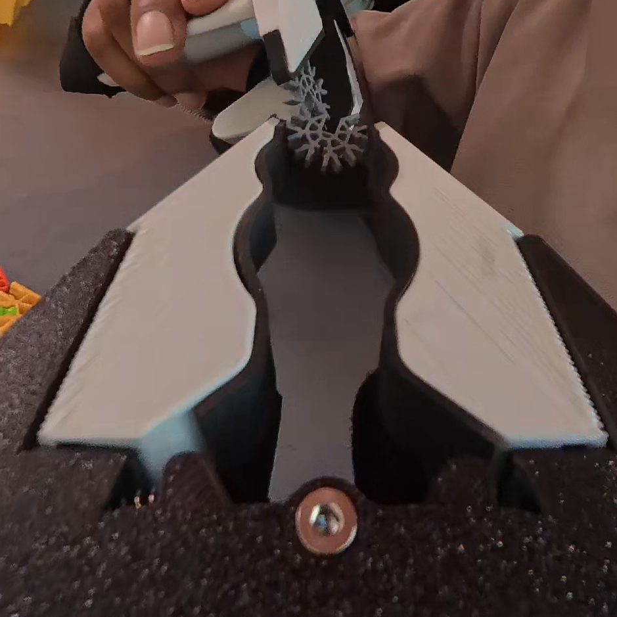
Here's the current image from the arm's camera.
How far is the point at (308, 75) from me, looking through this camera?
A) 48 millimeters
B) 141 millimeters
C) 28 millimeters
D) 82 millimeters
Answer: B) 141 millimeters
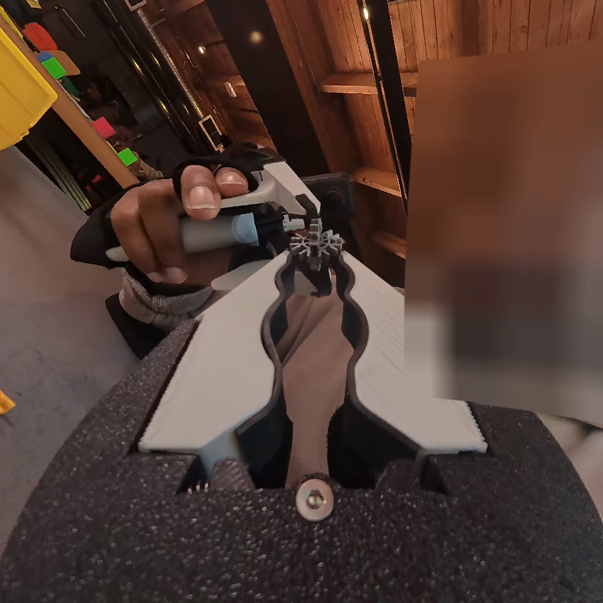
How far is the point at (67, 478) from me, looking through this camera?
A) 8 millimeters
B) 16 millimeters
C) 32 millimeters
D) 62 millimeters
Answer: D) 62 millimeters
